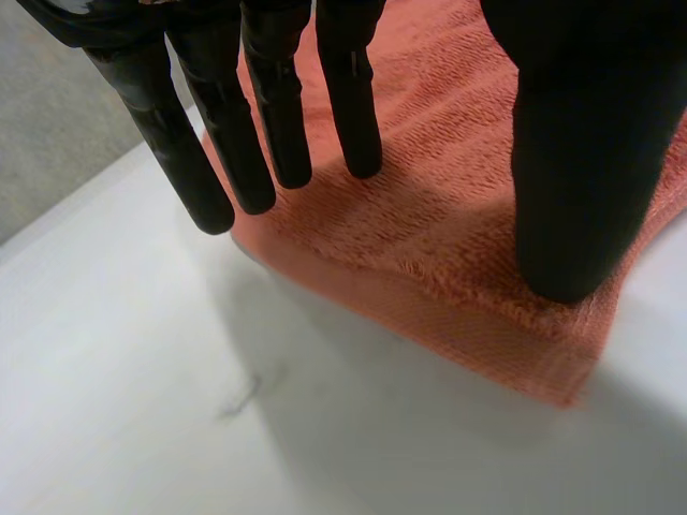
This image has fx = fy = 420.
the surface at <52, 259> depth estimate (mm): 366
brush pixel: Not found
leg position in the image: Not in this picture
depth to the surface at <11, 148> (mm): 537
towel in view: Yes
